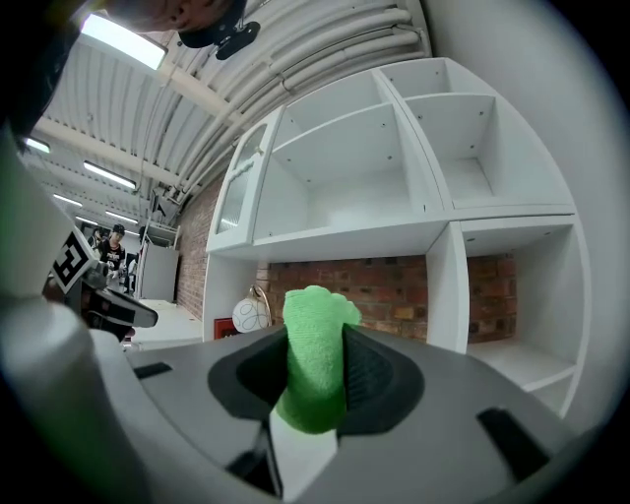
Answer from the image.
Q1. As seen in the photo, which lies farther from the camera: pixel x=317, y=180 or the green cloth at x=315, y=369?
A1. Pixel x=317, y=180 lies farther out.

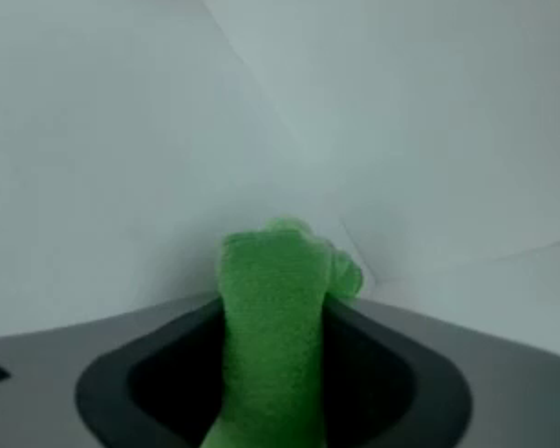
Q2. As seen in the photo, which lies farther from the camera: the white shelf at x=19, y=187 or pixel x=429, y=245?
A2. Pixel x=429, y=245 lies farther out.

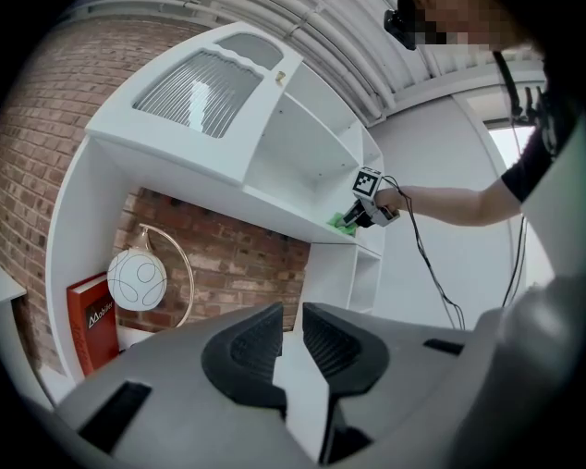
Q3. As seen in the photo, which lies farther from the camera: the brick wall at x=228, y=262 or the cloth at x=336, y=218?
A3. The brick wall lies farther out.

